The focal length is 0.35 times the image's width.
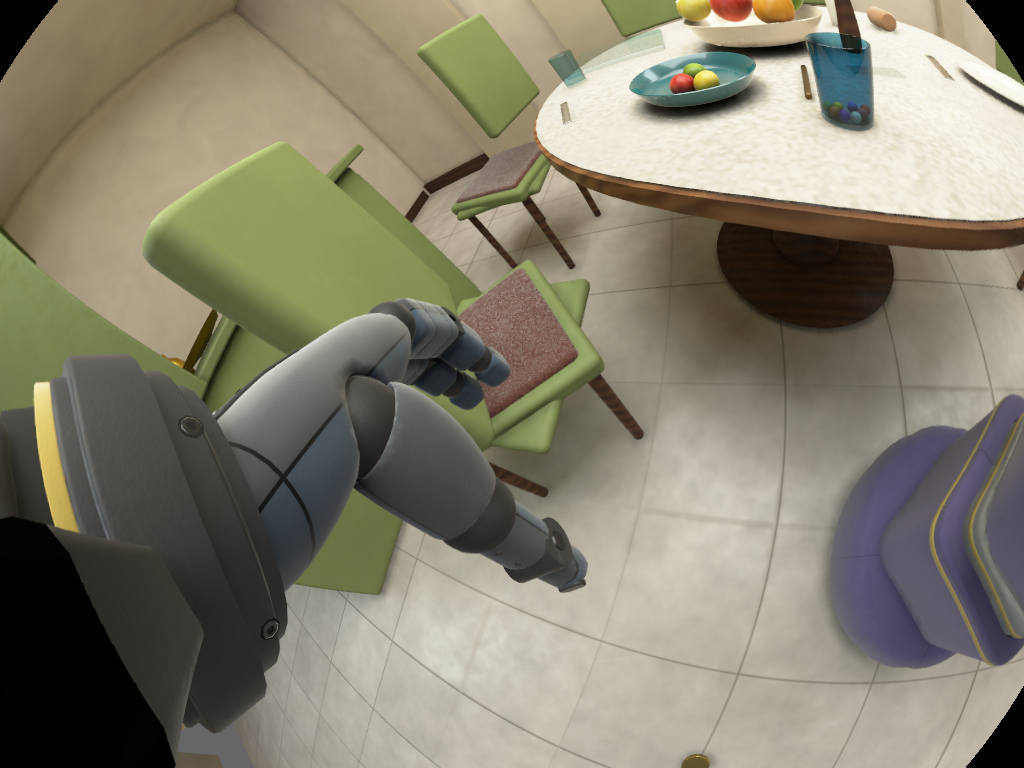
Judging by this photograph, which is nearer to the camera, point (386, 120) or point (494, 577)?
point (494, 577)

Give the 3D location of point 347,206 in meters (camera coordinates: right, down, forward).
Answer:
(-0.256, -0.276, 0.470)

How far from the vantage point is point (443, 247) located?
2.426 meters

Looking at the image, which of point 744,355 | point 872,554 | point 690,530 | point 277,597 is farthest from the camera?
point 744,355

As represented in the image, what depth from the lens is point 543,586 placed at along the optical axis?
97.8 cm

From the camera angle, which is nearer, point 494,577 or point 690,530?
point 690,530

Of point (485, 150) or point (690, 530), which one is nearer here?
point (690, 530)

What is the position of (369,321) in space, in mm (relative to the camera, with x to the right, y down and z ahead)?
(-39, -17, 92)

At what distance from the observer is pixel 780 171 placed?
0.976ft

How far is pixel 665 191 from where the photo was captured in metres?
0.398

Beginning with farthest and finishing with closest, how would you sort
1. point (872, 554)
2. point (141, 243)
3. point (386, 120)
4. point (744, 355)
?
point (386, 120)
point (141, 243)
point (744, 355)
point (872, 554)

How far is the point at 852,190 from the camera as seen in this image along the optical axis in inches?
9.02

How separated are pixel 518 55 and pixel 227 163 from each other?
89.27 inches

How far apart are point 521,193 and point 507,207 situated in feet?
3.593

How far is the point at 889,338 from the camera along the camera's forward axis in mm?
643

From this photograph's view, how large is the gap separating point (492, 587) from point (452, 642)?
0.281 metres

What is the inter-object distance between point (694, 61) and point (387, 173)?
124.99 inches

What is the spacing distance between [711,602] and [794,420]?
53.8 centimetres

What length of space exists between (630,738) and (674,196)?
1.232 m

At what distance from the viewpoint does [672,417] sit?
1003mm

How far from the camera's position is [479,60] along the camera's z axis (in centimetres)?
91.3

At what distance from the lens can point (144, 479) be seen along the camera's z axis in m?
0.023

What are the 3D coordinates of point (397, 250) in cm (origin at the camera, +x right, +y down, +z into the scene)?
(-19.2, -22.3, 55.1)
